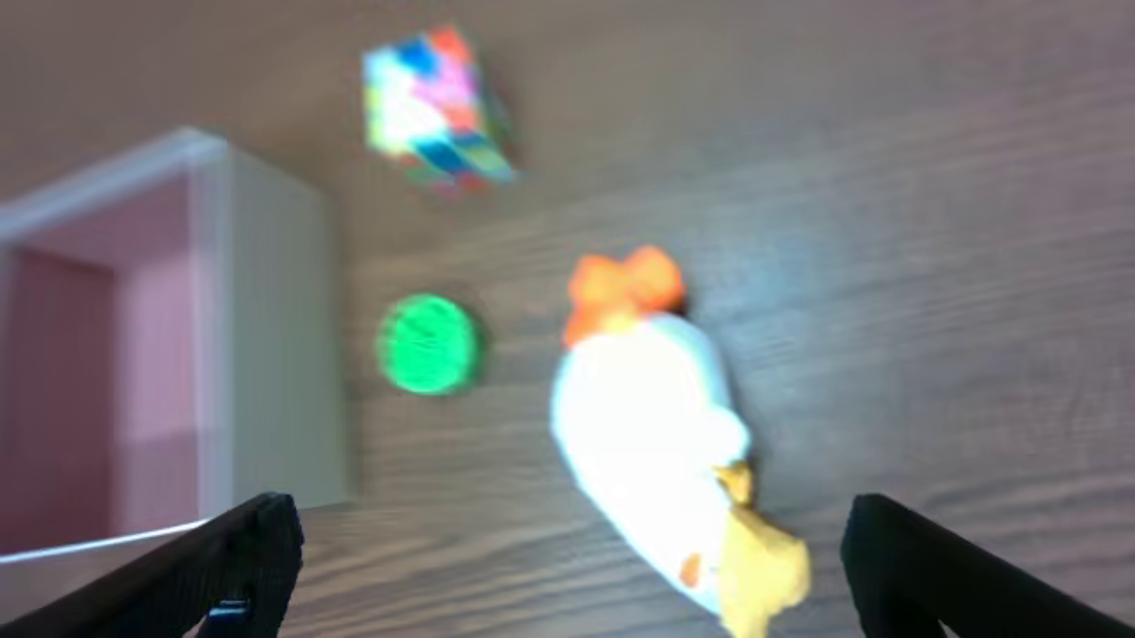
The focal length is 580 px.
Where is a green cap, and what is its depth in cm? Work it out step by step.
Position in the image: (428, 346)
Endpoints: (408, 391), (448, 302)
Size in the image = √((448 − 408)² + (391 − 302)²) = 98 px
Physical size ≈ 5.0 cm
Depth = focal length × physical size ÷ size in the image = 580 × 5.0 ÷ 98 = 29.6 cm
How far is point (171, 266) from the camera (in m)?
0.405
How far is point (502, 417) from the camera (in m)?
0.304
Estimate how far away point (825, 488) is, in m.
0.249
